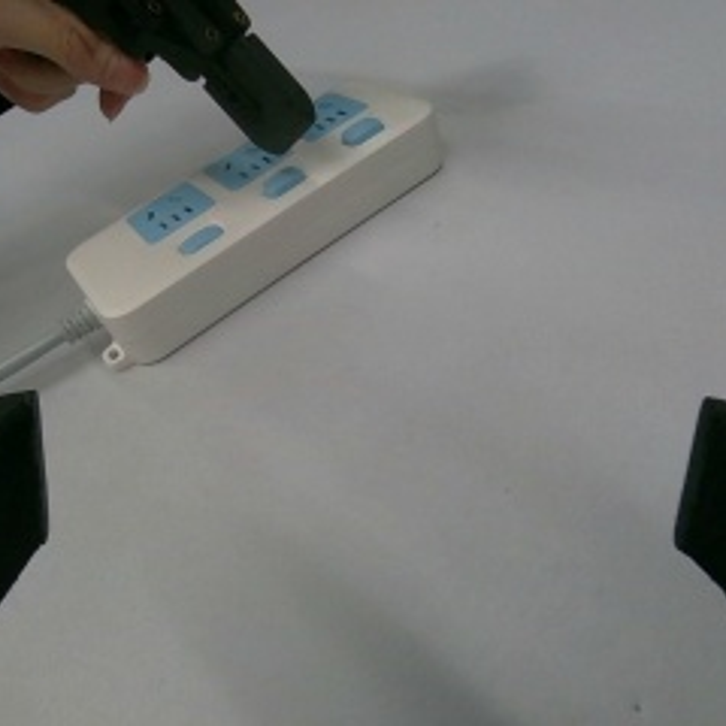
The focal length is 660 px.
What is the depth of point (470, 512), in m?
0.180
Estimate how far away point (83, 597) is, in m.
0.206
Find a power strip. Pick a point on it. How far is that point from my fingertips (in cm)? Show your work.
Where the fingertips would meet: pixel (344, 400), depth: about 11.2 cm
Power strip: pixel (170, 267), depth: about 25.8 cm
Ahead = object depth - fingertip depth = 25.8 - 11.2 = 14.6 cm
Right of the fingertips: about -5.6 cm
Down from the fingertips: about -4.4 cm
Distance = sqrt(ahead^2 + right^2 + down^2) = sqrt(14.6^2 + (-5.6)^2 + (-4.4)^2) = 16.2 cm
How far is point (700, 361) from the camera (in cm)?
18.6
